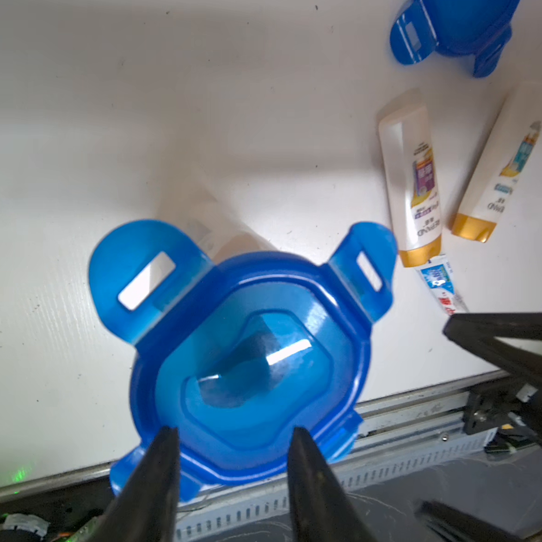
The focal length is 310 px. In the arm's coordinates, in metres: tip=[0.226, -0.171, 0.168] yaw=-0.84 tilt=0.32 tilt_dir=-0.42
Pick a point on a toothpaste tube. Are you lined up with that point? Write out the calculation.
Toothpaste tube: at (437, 273)
Spot straight below the gripper: (174, 269)
Offset right in the picture ≈ 0.239 m
Offset up in the picture ≈ -0.021 m
Picture right, in the arm's axes = (cos(yaw), sin(yaw)) = (cos(-0.84), sin(-0.84)) = (0.667, -0.745)
Picture up, in the arm's axes = (-sin(yaw), cos(yaw)) = (0.745, 0.667)
Move = offset right × picture right + offset up × picture up = 0.239 × (0.667, -0.745) + (-0.021) × (0.745, 0.667) = (0.144, -0.192) m
Goal = tip + move = (0.226, -0.171) + (0.144, -0.192) = (0.370, -0.363) m
Distance to move = √(0.144² + (-0.192)²) = 0.240 m
Lined up (within 0.02 m)? 0.240 ≥ 0.02, so no
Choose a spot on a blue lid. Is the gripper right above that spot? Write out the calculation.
Blue lid: at (452, 22)
Spot straight below the gripper: (174, 269)
Offset right in the picture ≈ 0.202 m
Offset up in the picture ≈ 0.160 m
Picture right, in the arm's axes = (cos(yaw), sin(yaw)) = (cos(-0.84), sin(-0.84)) = (0.667, -0.745)
Picture up, in the arm's axes = (-sin(yaw), cos(yaw)) = (0.745, 0.667)
Move = offset right × picture right + offset up × picture up = 0.202 × (0.667, -0.745) + 0.160 × (0.745, 0.667) = (0.254, -0.044) m
Goal = tip + move = (0.226, -0.171) + (0.254, -0.044) = (0.480, -0.215) m
Distance to move = √(0.254² + (-0.044)²) = 0.258 m
Lined up (within 0.02 m)? 0.258 ≥ 0.02, so no
